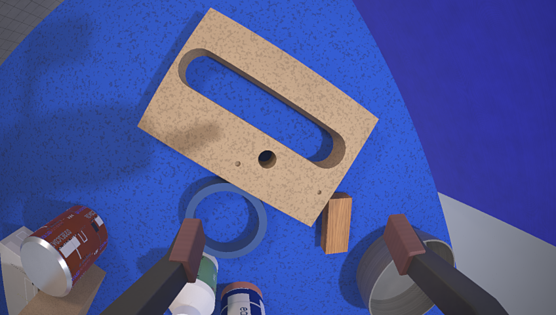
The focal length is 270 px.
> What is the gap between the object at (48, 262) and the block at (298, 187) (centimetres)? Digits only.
13.8
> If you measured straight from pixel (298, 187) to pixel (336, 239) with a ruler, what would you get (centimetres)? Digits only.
9.5
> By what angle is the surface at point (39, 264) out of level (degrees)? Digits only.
0
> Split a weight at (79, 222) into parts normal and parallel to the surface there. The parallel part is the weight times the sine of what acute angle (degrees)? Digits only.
90
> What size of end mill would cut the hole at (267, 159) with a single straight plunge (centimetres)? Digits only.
1.9
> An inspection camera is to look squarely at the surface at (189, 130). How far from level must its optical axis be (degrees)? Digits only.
90
